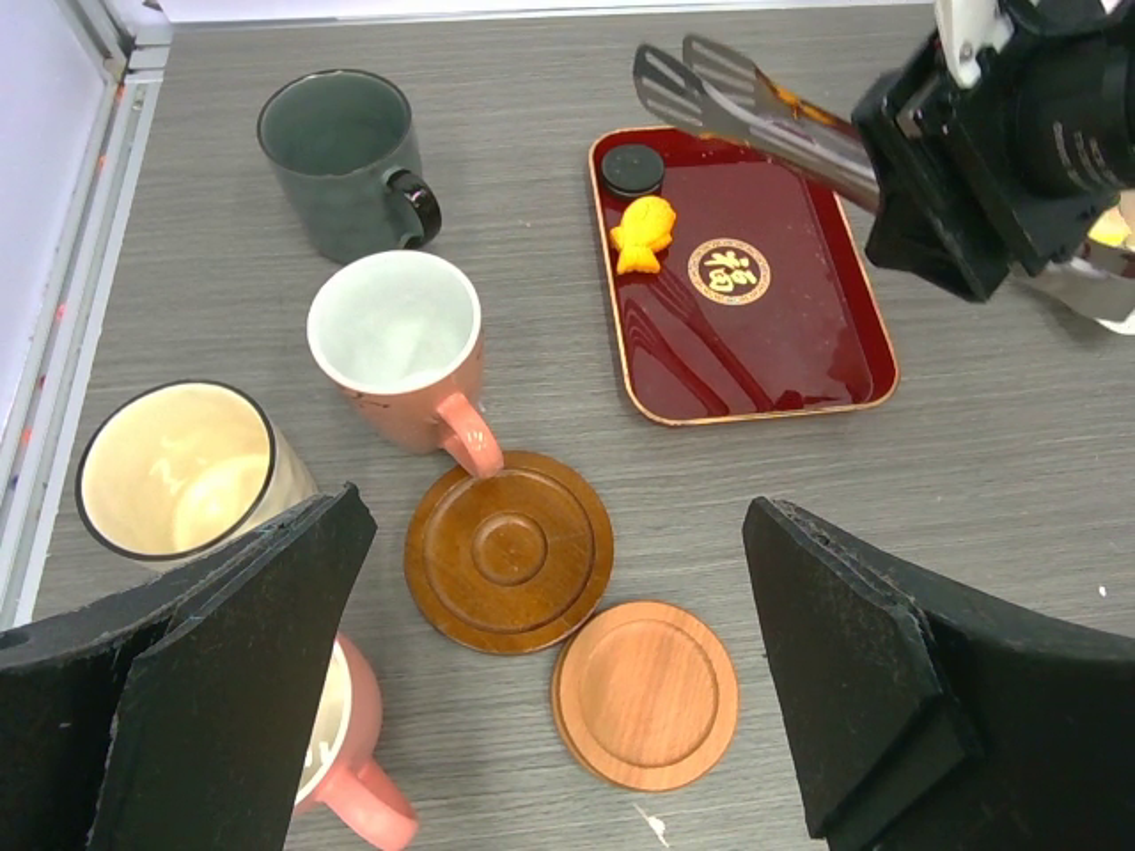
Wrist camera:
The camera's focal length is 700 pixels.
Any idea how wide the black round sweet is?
About 4.4 cm.
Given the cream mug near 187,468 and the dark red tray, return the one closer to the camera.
The cream mug.
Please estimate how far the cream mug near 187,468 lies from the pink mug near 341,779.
About 18.7 cm.
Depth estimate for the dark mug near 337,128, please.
About 44.4 cm.
